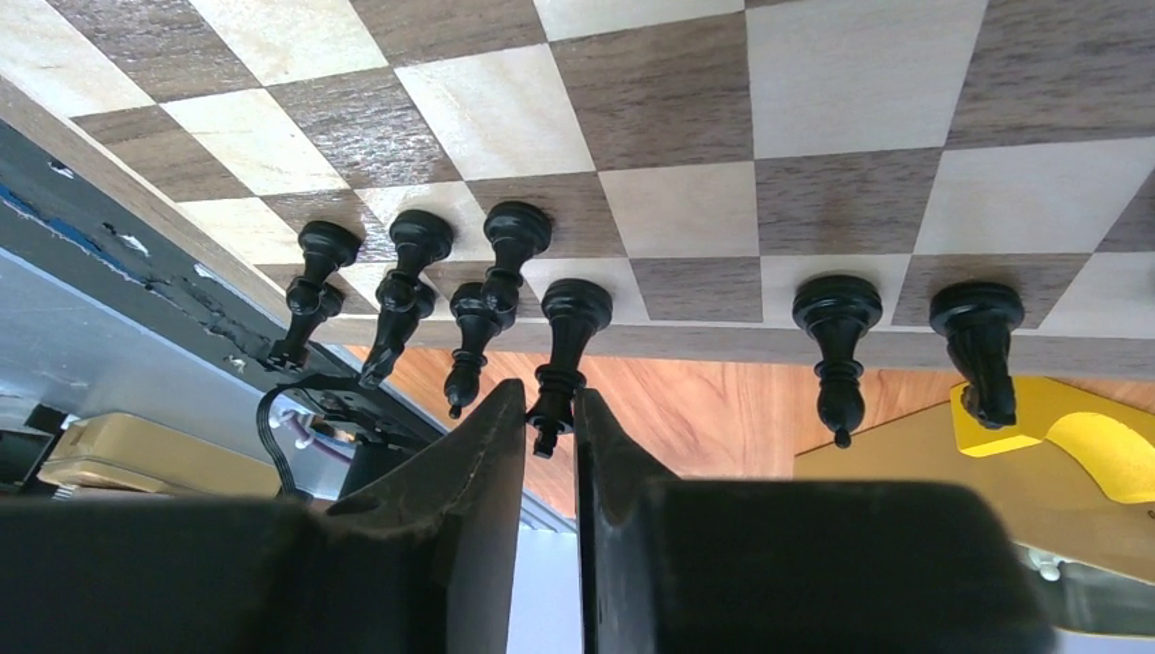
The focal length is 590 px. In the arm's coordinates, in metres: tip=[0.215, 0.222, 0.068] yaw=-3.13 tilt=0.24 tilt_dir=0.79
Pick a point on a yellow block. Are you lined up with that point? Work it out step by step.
Yellow block: at (1101, 429)
Where the gripper would land: (560, 337)
Offset right in the image ~ 0.185 m
Offset up in the image ~ -0.059 m
Image right, in the arm's axes = (cos(yaw), sin(yaw)) = (cos(-3.13), sin(-3.13)) = (-1.000, -0.012)
Image up, in the arm's axes = (-sin(yaw), cos(yaw)) = (0.012, -1.000)
Move = offset right * image right + offset up * image up = 0.185 * (-1.000, -0.012) + (-0.059) * (0.012, -1.000) = (-0.186, 0.057) m
Goal = tip + move = (0.215, 0.222) + (-0.186, 0.057) = (0.029, 0.279) m
Distance to move = sqrt((-0.186)**2 + 0.057**2) = 0.195 m
Lined up (within 0.02 m)? 0.195 >= 0.02, so no
